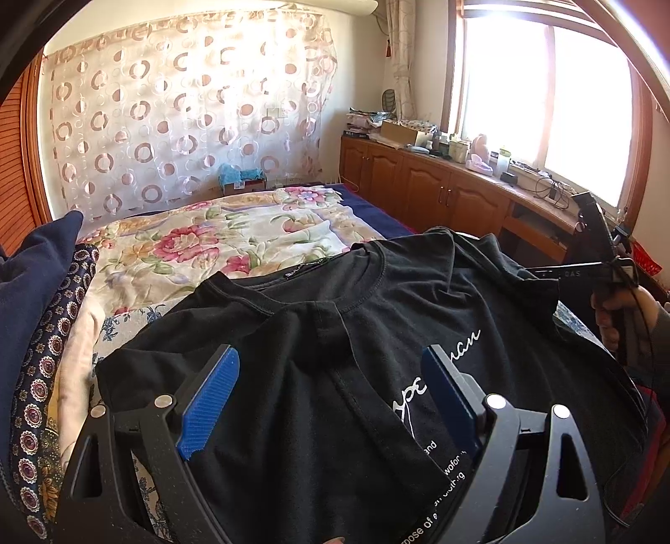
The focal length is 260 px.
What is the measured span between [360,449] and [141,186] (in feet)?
6.21

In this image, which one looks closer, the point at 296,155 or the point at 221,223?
the point at 221,223

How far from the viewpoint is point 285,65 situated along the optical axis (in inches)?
50.80

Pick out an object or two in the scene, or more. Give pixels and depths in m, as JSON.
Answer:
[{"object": "bed", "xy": [235, 234], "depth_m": 0.859}]

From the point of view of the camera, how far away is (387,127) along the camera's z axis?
1.48m

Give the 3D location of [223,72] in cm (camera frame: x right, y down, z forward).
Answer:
(-68.4, -135.8, 115.3)

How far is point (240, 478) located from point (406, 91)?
6.974ft

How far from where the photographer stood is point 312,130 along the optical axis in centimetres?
169.3

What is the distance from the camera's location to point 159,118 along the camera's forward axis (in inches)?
44.11

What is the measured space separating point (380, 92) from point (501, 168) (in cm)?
125.7

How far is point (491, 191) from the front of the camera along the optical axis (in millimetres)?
1001

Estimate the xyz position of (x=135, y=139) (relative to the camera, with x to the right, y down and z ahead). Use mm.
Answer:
(-1244, -910, 1108)

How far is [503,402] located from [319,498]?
10.7cm

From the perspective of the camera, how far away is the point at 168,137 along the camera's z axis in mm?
1239

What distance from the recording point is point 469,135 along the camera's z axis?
135.5cm

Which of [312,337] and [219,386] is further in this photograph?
[312,337]

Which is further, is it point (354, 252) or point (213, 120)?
point (213, 120)

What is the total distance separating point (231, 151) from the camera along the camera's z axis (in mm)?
1534
